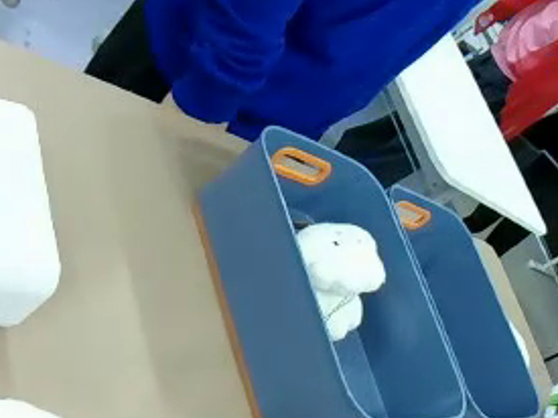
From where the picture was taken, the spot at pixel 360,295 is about 76.9 cm away.
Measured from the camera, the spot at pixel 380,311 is 74.9 cm away.
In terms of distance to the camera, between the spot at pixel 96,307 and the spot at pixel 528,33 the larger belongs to the spot at pixel 528,33.
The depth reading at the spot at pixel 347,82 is 83.3 cm.
